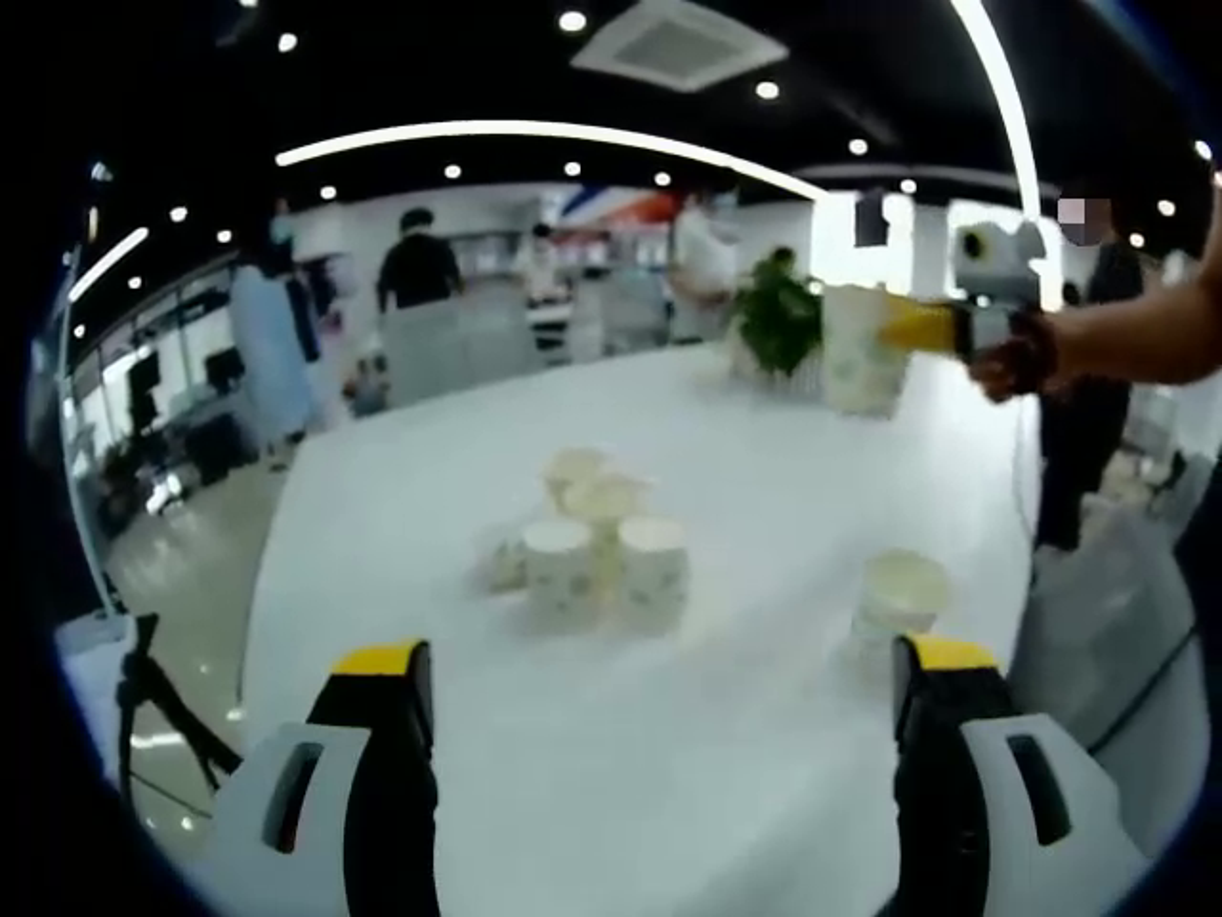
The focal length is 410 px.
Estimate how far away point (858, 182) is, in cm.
399.7
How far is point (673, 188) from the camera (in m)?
5.101
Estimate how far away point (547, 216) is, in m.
4.429
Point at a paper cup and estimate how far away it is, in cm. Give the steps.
Pixel: (655, 581)
Opposite edges: (623, 573), (688, 573)
Apparent size = 688 - 623 = 65 px
Real size ~ 4.8 cm
Depth = focal length * real size / apparent size = 410 * 4.8 / 65 = 30.3 cm
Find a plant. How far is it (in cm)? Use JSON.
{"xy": [783, 314], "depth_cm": 74.8}
